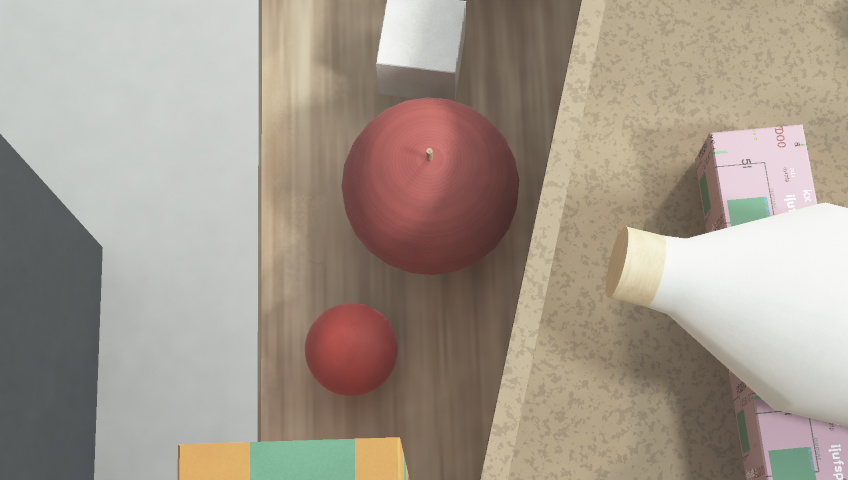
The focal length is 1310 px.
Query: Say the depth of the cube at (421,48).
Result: 62.7 cm.
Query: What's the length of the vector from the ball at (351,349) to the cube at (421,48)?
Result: 15.1 cm.
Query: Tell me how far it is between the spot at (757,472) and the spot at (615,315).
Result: 9.8 cm.
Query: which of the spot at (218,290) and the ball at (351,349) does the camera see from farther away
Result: The spot at (218,290).
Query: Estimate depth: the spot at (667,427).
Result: 60.9 cm.
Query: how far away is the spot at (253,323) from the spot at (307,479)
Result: 116.5 cm.
